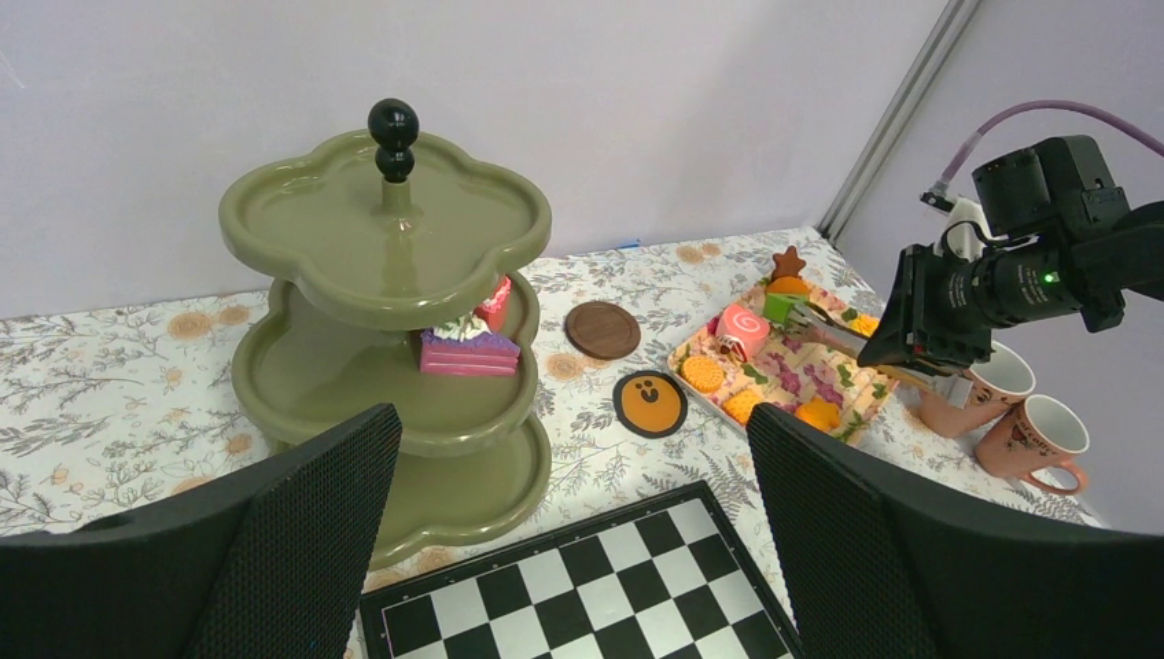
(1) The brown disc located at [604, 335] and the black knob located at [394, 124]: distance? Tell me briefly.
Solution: roughly 39.5 cm
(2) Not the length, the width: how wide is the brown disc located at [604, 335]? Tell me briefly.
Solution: Somewhere near 8.8 cm.
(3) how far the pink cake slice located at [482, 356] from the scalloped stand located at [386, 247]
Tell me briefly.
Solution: Close to 11.2 cm.
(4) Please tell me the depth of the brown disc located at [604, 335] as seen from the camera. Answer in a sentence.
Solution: That's 69.0 cm.
